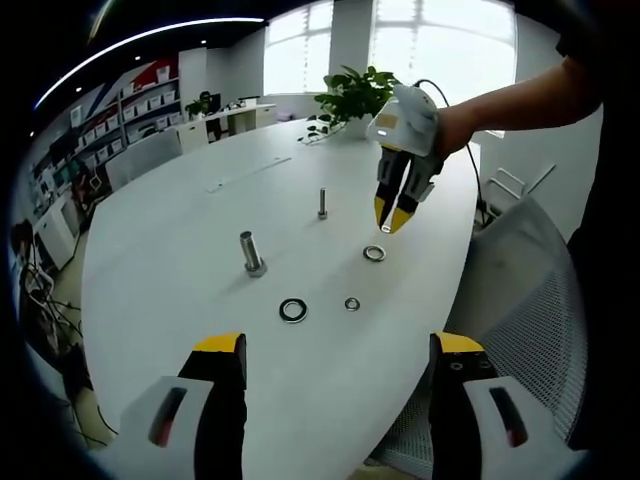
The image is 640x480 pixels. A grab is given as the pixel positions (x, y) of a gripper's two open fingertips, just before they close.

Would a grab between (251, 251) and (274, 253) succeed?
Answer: No

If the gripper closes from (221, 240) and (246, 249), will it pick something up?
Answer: No

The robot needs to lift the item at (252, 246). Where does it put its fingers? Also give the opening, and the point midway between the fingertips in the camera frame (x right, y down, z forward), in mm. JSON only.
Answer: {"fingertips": [[240, 252], [261, 254]], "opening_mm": 32, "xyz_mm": [-108, 12, 267]}

